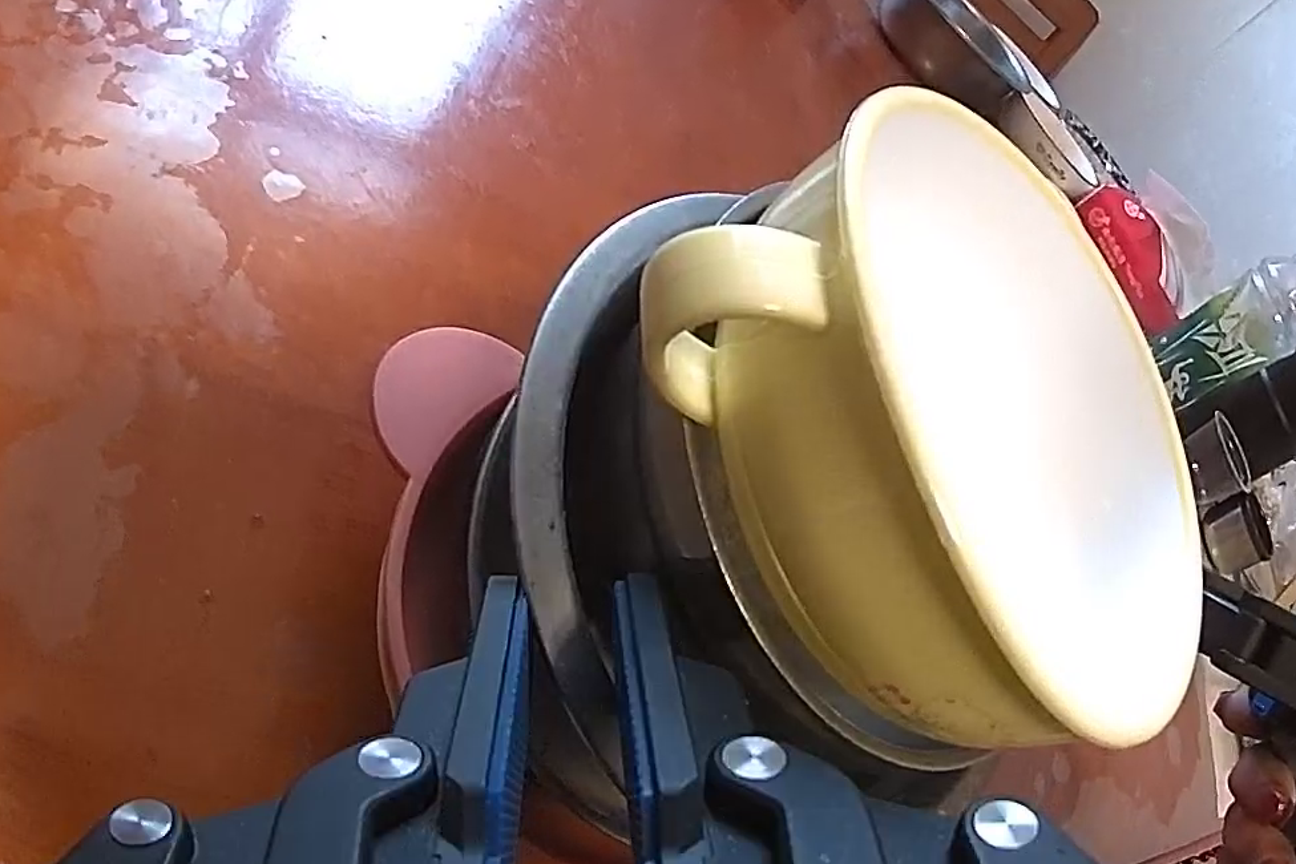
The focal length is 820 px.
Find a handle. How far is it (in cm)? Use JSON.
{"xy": [721, 273], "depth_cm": 9.4}
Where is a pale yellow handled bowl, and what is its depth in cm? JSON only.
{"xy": [927, 387], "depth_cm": 8.8}
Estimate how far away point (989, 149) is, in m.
0.127
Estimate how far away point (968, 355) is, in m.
0.102
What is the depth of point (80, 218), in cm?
18.6
